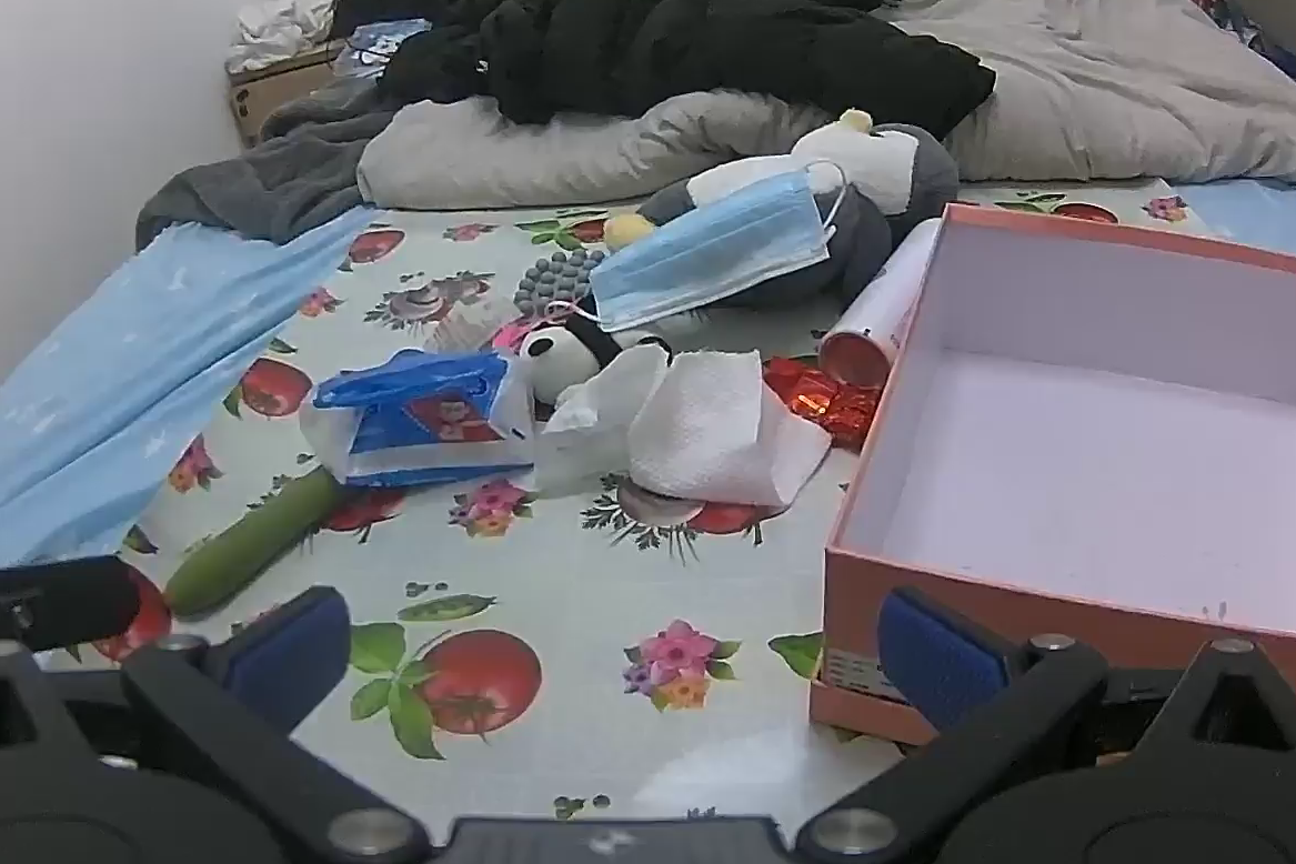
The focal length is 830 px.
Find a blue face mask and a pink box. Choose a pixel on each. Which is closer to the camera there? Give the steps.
Blue face mask: at (759, 233), depth ≈ 55.7 cm
Pink box: at (1142, 444), depth ≈ 47.0 cm
Compare the depths: 47.0 < 55.7
Closer to the camera: pink box
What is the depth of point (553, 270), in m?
0.681
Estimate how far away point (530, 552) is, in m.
0.496
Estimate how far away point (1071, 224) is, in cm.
49.0
